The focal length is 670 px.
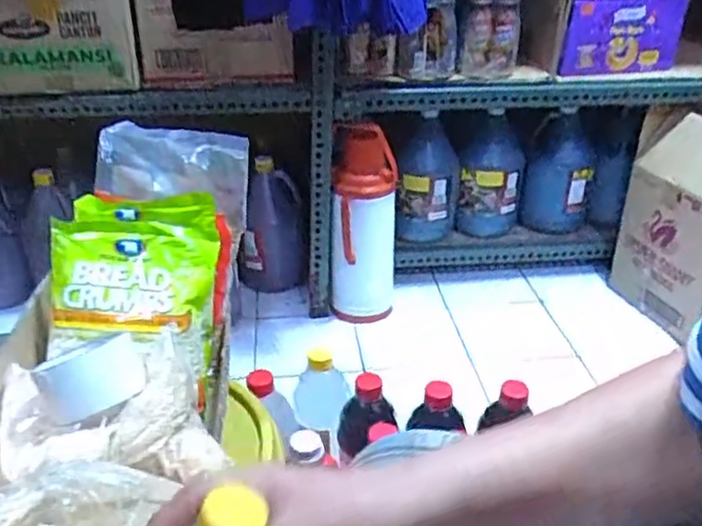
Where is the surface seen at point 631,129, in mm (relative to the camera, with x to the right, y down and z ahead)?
(604, -287, 1469)

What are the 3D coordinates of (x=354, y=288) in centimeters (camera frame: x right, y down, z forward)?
(0.7, 5.4, 139.5)

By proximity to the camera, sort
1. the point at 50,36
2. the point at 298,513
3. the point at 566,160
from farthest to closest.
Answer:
the point at 566,160 → the point at 50,36 → the point at 298,513

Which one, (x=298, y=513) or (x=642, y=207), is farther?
(x=642, y=207)

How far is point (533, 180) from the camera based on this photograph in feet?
4.854

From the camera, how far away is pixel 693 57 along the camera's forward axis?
4.156 feet

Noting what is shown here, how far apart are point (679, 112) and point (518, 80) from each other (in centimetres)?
33.3

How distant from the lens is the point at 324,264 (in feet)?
4.380

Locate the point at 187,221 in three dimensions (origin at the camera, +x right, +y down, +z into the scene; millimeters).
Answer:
(-156, -39, 636)

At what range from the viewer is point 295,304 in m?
1.435

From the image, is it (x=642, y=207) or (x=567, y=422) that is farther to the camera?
(x=642, y=207)

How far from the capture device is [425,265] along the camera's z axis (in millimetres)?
1494

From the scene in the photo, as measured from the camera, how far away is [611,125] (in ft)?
4.786

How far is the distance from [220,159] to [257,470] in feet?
1.254

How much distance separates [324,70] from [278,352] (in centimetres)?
54.6

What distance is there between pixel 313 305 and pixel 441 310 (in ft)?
1.056

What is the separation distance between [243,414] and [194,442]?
0.166 meters

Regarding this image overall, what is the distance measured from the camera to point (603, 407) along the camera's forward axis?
0.354 metres

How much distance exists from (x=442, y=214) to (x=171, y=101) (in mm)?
598

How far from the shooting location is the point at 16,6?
102.4 centimetres

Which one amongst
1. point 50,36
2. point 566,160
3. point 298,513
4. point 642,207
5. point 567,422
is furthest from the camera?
point 566,160

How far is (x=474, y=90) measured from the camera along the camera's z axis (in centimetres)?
121.3

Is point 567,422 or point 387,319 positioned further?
point 387,319
